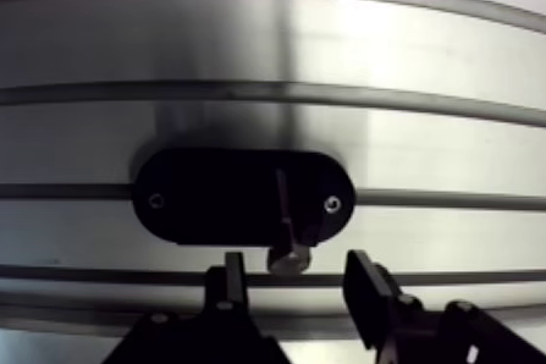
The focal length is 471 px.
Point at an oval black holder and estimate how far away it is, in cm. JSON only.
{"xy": [198, 199], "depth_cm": 20.9}
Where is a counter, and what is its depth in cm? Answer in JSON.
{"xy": [455, 136], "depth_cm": 20.6}
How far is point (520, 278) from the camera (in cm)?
25.0
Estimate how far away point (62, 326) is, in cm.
25.6
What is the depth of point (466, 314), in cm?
12.4
